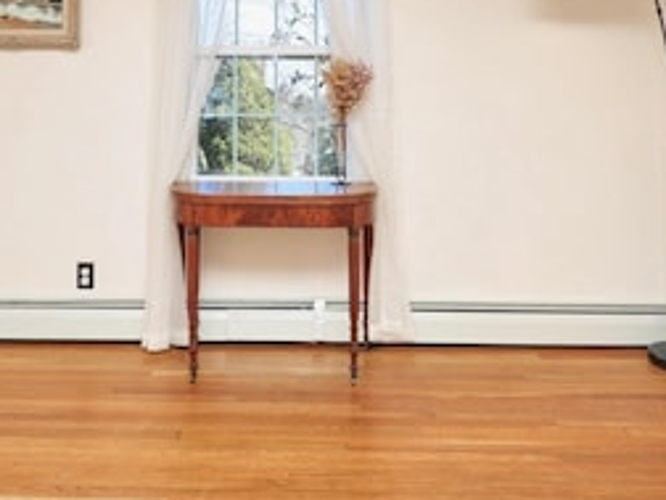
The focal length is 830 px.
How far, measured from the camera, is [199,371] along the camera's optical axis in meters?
3.51

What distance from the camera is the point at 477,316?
13.6 feet

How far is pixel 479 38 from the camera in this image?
4.06 m

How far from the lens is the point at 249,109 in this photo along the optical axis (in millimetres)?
3979

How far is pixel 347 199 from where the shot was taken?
3.42m

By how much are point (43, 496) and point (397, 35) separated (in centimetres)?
268

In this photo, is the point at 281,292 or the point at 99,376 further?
the point at 281,292

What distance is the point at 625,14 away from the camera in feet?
13.6

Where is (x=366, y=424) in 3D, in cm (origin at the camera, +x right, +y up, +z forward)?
(9, -60, 299)

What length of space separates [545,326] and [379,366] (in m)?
0.90

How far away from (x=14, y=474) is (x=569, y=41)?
123 inches

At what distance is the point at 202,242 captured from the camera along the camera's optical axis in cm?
392

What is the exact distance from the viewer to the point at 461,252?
13.5 ft

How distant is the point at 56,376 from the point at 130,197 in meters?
0.96

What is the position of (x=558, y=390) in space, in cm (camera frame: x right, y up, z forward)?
(84, -54, 355)

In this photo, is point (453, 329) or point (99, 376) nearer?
point (99, 376)

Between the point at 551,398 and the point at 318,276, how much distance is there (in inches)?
44.9

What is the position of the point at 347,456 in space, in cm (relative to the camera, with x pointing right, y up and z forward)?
(3, -64, 268)

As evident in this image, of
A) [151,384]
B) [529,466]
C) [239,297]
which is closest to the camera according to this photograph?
[529,466]

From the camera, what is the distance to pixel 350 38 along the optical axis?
387 centimetres

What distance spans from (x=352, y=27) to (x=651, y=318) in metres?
1.91

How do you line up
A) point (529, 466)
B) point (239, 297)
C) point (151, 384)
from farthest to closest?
point (239, 297) > point (151, 384) > point (529, 466)
